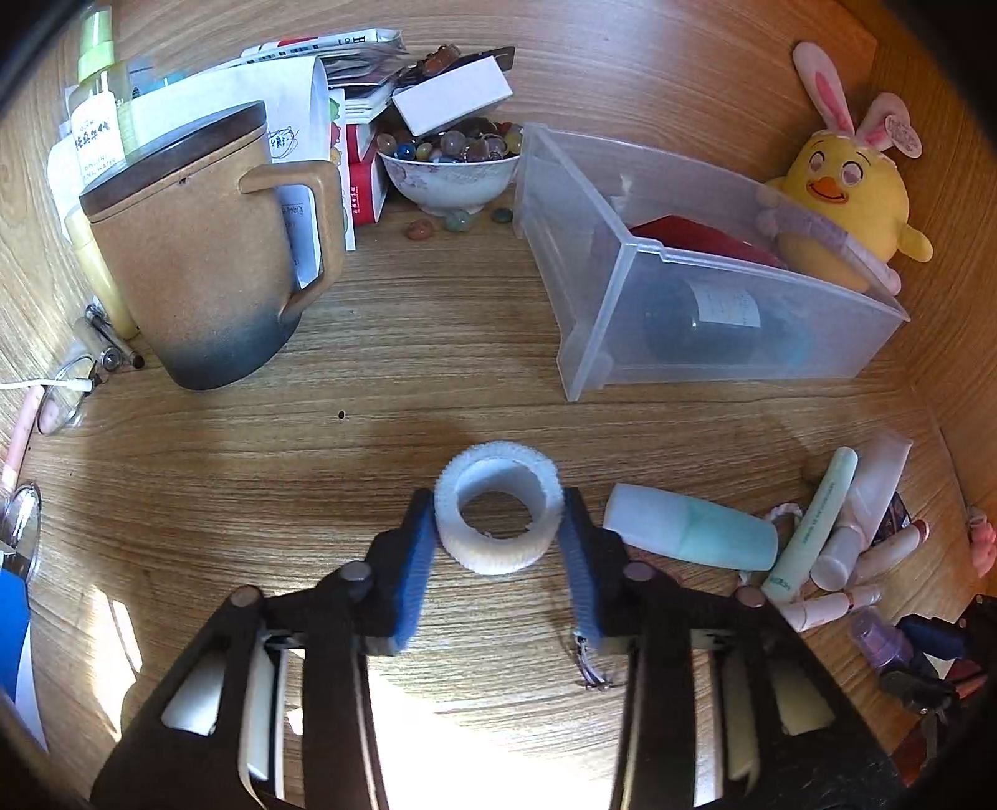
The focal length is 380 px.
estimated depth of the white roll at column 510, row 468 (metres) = 0.122
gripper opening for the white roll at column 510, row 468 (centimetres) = 3.9
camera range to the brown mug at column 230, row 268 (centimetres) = 11.3
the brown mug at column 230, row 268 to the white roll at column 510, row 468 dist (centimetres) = 12.8
